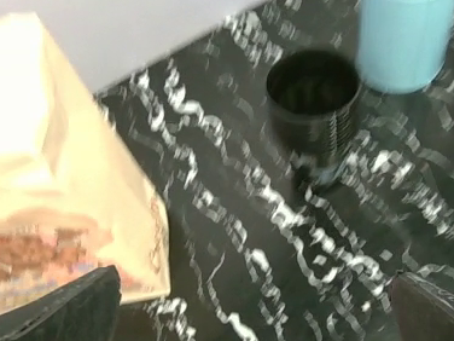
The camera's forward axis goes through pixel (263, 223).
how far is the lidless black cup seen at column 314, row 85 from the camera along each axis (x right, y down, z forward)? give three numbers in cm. [5.2, -14.1, 48.1]
